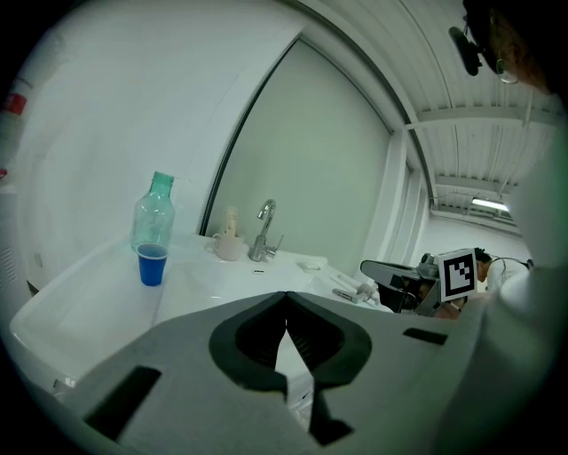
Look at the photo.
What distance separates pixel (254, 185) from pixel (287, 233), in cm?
~36 centimetres
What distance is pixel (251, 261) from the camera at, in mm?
~535 millimetres
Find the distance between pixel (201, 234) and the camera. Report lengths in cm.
~60 centimetres
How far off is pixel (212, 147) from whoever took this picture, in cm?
~44 centimetres
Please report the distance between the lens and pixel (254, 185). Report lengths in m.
~0.69 metres
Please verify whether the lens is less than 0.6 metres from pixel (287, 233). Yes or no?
No
